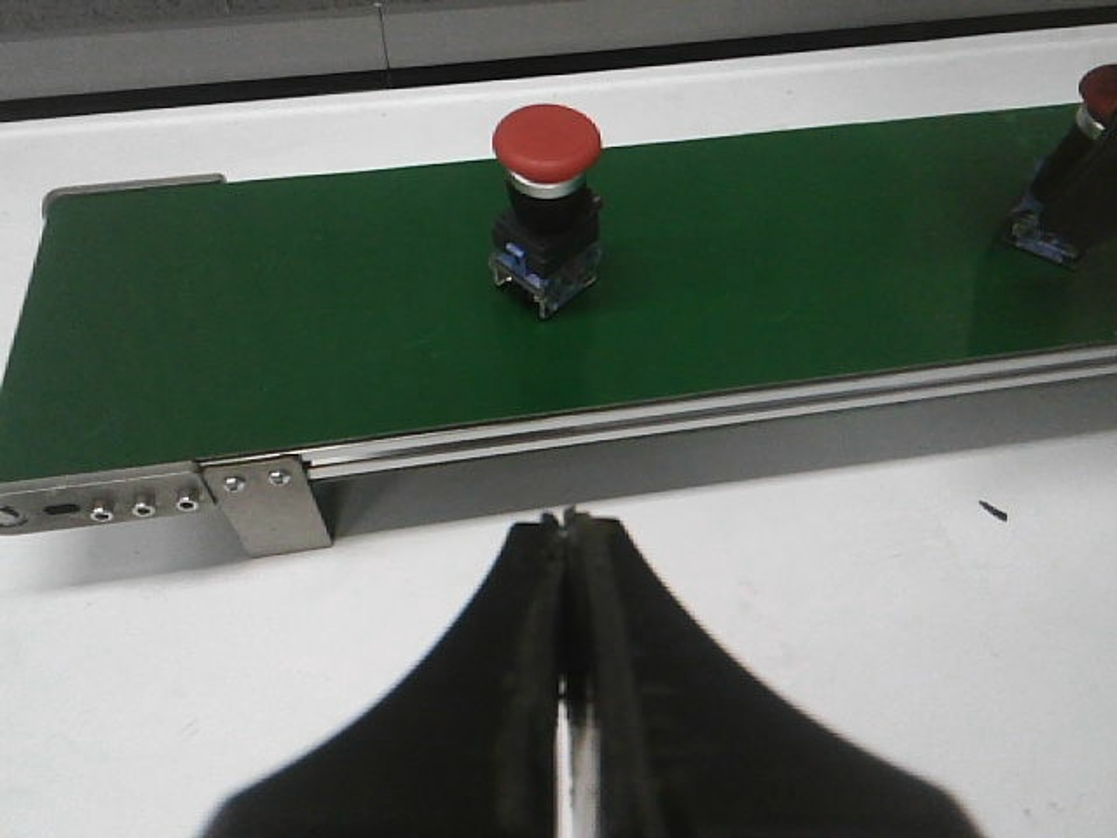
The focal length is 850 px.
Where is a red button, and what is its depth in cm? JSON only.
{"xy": [548, 144], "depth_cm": 28.8}
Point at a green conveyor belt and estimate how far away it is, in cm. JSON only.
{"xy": [297, 313], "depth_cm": 34.4}
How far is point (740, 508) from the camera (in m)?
0.375
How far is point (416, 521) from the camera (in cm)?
36.5
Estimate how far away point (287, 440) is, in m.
0.307
